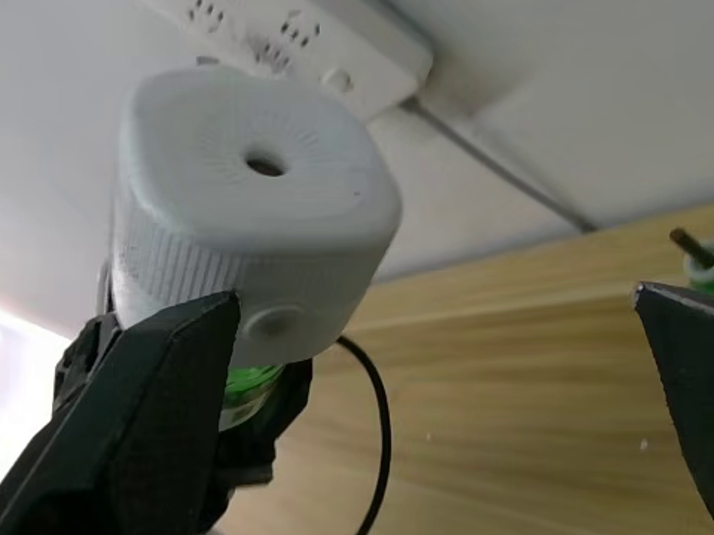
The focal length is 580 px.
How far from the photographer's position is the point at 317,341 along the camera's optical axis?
5.54 inches

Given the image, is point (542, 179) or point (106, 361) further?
point (542, 179)

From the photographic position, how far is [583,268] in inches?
14.47

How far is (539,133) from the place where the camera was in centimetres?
35.9

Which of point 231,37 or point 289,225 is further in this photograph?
point 231,37

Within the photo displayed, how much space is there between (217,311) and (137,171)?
3.7 cm

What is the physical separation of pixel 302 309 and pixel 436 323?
36.2cm

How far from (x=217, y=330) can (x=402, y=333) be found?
429 millimetres

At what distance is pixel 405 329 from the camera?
1.698 feet

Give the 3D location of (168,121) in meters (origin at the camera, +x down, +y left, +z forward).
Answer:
(-0.032, 0.041, 0.126)

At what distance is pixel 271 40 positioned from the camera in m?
0.309

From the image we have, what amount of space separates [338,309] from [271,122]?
0.048 m

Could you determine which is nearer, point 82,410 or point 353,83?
point 82,410

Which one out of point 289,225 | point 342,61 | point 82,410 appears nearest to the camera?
point 82,410

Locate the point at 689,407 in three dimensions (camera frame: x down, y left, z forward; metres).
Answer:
(0.022, -0.051, 0.086)

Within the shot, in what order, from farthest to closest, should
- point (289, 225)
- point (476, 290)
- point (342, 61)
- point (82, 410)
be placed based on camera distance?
point (476, 290) → point (342, 61) → point (289, 225) → point (82, 410)

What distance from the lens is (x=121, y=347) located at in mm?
76

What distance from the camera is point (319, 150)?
0.451 ft

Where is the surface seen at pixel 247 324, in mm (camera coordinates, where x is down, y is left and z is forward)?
(12, 23, 124)

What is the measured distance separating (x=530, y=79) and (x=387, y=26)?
0.089 m

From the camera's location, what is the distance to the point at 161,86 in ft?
0.434

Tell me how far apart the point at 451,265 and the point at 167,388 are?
0.464 meters

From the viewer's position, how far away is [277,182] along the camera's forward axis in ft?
0.410
